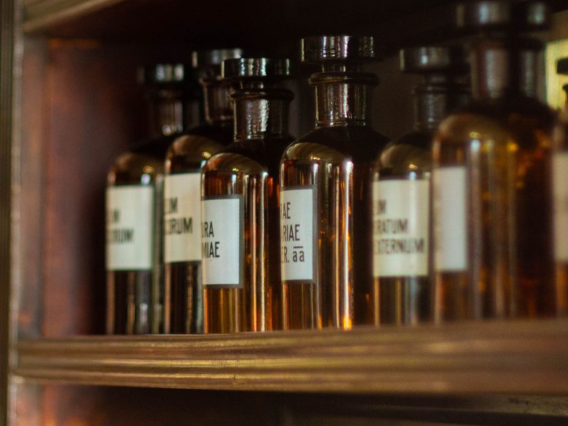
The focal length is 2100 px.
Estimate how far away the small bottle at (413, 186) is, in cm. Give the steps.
Endpoints: (432, 46), (388, 324)
Actual span ≈ 17.4 cm
Apparent span = √((432 − 388)² + (324 − 46)²) = 281 px
Depth = focal length × actual span ÷ apparent span = 2100 × 17.4 ÷ 281 = 130.0 cm
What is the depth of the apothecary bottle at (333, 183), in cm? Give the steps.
Endpoints: (342, 35), (318, 328)
Actual span ≈ 19.1 cm
Apparent span = √((342 − 318)² + (328 − 35)²) = 294 px
Depth = focal length × actual span ÷ apparent span = 2100 × 19.1 ÷ 294 = 136.4 cm
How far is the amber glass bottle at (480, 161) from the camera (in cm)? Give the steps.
Endpoints: (476, 2), (474, 320)
Actual span ≈ 18.8 cm
Apparent span = √((476 − 474)² + (320 − 2)²) = 318 px
Depth = focal length × actual span ÷ apparent span = 2100 × 18.8 ÷ 318 = 124.2 cm
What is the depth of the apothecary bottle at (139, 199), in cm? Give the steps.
Endpoints: (157, 64), (125, 334)
Actual span ≈ 20.2 cm
Apparent span = √((157 − 125)² + (334 − 64)²) = 272 px
Depth = focal length × actual span ÷ apparent span = 2100 × 20.2 ÷ 272 = 156.0 cm
